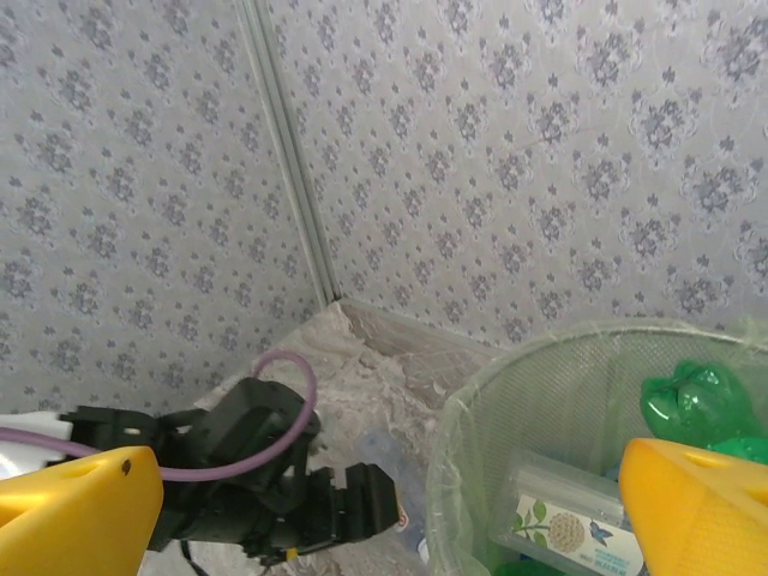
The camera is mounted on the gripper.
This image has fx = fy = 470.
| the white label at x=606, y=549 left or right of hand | Right |
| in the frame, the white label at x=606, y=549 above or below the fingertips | Below |
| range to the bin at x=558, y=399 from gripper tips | 288 mm |
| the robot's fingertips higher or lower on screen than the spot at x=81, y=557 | Higher |
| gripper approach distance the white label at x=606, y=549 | 121 mm |
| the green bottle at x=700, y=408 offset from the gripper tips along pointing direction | 155 mm |
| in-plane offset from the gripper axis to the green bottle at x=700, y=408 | 192 mm right / 116 mm down |
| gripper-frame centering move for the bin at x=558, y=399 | 128 mm right / 151 mm down |
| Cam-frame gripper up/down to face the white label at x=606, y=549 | Down |
